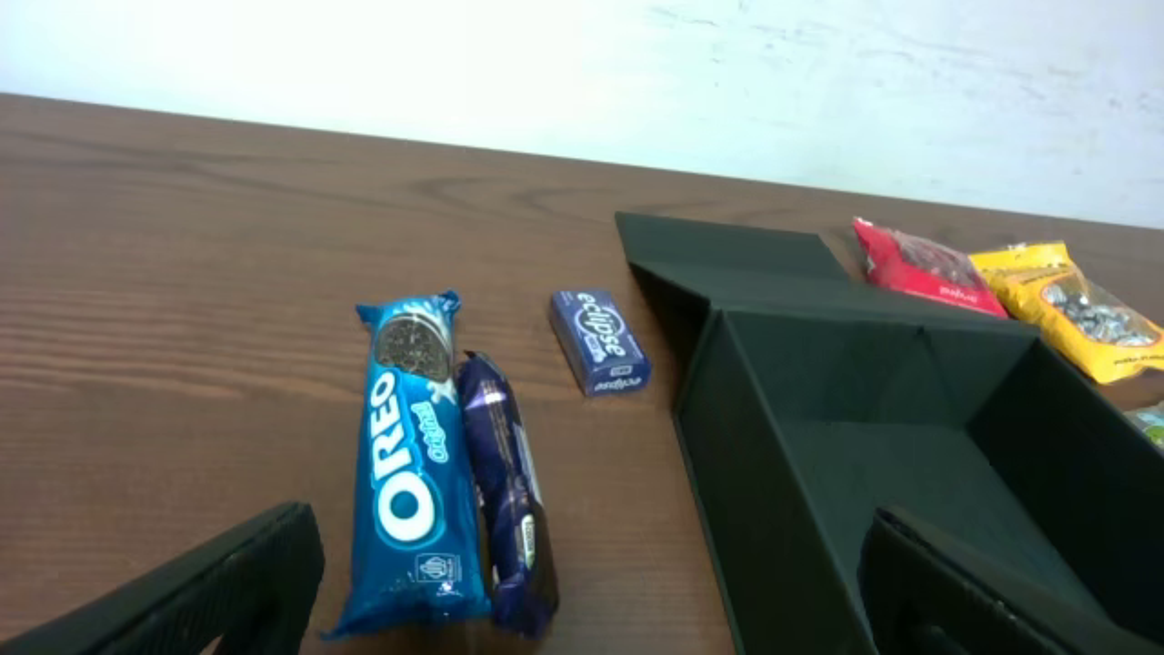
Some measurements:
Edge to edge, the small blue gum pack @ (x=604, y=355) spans 1.6 inches.
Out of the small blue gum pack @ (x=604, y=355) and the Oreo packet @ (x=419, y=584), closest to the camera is the Oreo packet.
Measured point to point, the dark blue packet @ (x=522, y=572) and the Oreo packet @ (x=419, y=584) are 1.5 inches apart.
